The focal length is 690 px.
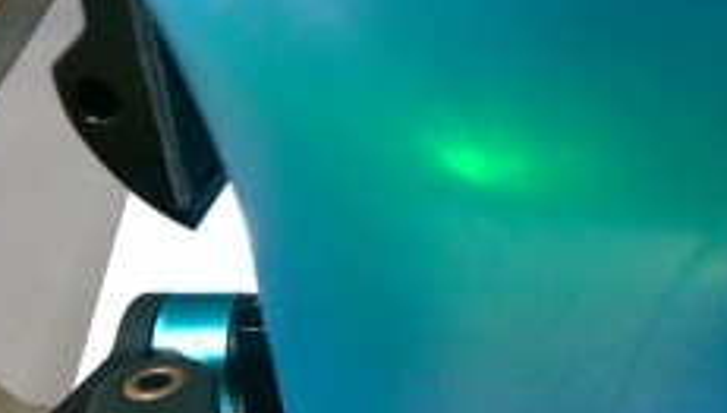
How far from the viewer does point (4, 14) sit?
5.063 ft

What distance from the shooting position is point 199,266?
1.003 ft

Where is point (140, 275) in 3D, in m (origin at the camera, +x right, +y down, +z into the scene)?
(-0.095, 0.030, 0.303)

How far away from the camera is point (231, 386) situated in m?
0.087

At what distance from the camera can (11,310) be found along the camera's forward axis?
105.8cm

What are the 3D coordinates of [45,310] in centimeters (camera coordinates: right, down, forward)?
(-47.0, 15.5, 105.6)

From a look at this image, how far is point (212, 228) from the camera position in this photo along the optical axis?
1.046ft

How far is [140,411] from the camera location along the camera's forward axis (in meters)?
0.067

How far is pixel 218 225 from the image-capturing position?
12.62 inches

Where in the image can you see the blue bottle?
(571, 77)

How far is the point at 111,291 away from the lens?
11.70 inches
